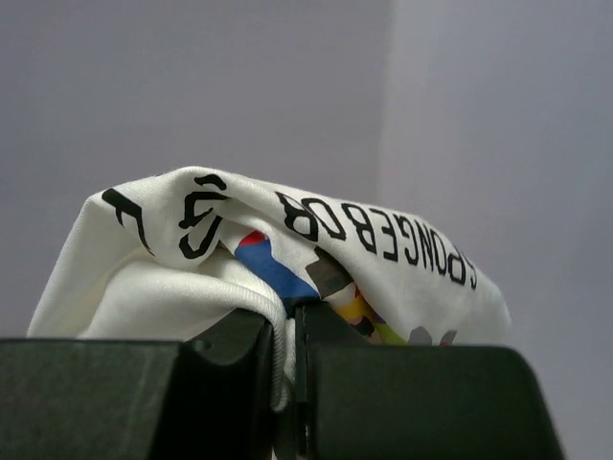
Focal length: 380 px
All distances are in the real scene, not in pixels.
[INFO] the point at (288, 217) to the point at (575, 402) straight line: 36.2 cm.
[INFO] depth at the point at (577, 371): 32.3 cm.
[INFO] the point at (15, 100)-the point at (163, 117) closer to camera: The point at (15, 100).
